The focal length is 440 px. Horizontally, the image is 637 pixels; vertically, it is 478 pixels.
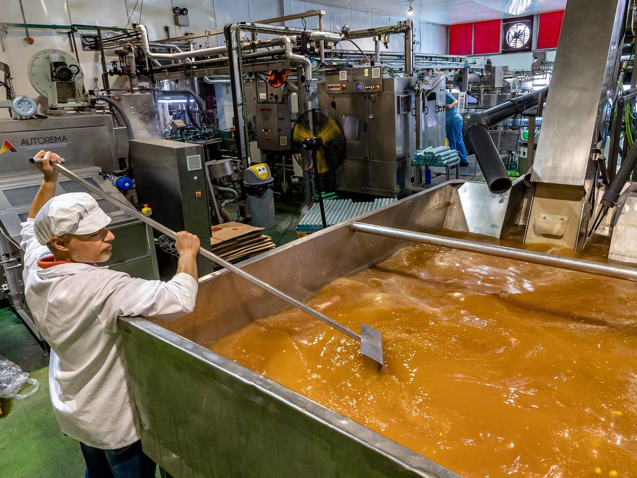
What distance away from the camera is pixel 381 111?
6.02 metres

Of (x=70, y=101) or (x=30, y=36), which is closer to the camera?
(x=70, y=101)

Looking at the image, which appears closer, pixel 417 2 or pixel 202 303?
pixel 202 303

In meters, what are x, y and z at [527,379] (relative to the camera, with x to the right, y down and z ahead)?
(0.65, 0.44, 1.39)

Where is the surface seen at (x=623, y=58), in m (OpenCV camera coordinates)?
(2.19, -1.30, 3.06)

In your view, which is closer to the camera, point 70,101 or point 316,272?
point 316,272

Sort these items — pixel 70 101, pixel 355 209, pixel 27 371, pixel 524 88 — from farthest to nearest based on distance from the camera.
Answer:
pixel 524 88 > pixel 355 209 > pixel 70 101 > pixel 27 371

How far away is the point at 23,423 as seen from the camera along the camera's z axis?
2.59 metres

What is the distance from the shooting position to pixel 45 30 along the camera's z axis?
6.50m

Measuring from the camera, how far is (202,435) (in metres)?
1.10

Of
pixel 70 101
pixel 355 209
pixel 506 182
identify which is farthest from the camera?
pixel 355 209

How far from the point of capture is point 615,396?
130 centimetres

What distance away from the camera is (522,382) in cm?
138

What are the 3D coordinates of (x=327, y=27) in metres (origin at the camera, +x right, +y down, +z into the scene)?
(0.24, -5.24, 10.73)

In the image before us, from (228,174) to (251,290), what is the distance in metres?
3.05

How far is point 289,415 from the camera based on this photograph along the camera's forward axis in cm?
83

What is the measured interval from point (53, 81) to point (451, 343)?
4.97 meters

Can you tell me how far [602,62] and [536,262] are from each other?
1083 mm

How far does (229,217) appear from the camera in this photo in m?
4.69

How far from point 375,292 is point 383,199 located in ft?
14.9

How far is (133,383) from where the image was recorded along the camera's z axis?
1289 millimetres

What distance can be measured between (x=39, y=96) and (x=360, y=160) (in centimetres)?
400

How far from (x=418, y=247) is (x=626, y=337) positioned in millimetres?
1081
